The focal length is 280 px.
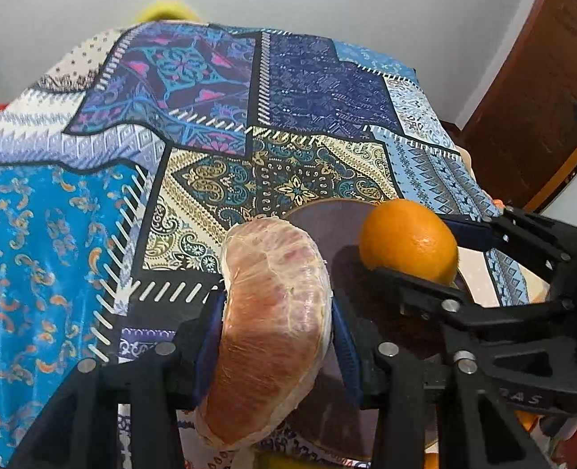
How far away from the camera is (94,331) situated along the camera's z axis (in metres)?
0.121

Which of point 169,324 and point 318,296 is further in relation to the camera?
point 169,324

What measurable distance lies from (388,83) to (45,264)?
49.9cm

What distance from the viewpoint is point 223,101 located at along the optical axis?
10.97 inches

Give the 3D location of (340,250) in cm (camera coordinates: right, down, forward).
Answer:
(3.7, 1.2, 19.6)

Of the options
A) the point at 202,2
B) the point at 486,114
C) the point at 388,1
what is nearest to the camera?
the point at 202,2

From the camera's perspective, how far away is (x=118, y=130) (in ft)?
0.612

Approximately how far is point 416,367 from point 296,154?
0.237 m

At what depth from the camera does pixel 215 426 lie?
0.081m

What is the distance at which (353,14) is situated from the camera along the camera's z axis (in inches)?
37.06

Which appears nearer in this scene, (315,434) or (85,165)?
(315,434)

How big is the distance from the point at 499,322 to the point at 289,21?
1269mm

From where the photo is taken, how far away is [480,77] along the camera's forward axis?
141.8 centimetres

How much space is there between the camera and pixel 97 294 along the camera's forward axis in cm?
13.0

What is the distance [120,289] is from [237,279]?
3.49 inches

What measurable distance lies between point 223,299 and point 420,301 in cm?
8.5

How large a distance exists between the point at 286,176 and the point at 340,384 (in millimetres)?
176

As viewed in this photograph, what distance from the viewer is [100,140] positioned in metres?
0.187

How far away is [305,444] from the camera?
12.5 centimetres

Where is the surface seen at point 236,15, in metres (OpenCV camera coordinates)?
(-0.204, -0.882, 0.838)

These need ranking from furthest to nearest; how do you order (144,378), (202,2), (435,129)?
(202,2)
(435,129)
(144,378)

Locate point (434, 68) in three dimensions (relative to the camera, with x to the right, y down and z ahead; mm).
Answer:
(920, -1020, 1303)

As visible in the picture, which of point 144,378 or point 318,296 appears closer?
point 144,378
